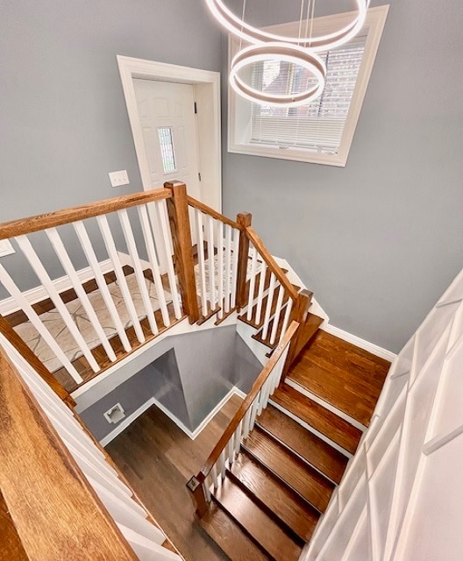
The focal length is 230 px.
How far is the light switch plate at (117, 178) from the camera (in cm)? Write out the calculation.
Opposite edges: (109, 180), (128, 176)
True span ≈ 17.4 cm
Span in pixels = √((128 - 109)² + (180 - 176)²) = 19 px
Distance from the camera = focal length × true span / span in pixels = 230 × 17.4 / 19 = 210.6 cm
